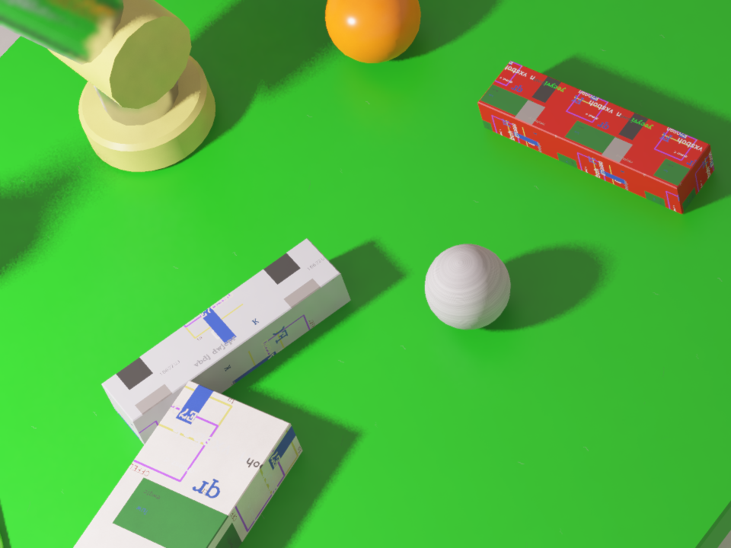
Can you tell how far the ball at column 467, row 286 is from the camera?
6.5 ft.

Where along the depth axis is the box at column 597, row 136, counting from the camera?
6.7 ft.

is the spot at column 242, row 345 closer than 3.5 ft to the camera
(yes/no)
No.

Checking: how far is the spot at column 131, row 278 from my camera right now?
6.9 ft.

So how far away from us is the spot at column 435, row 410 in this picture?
6.5 ft.

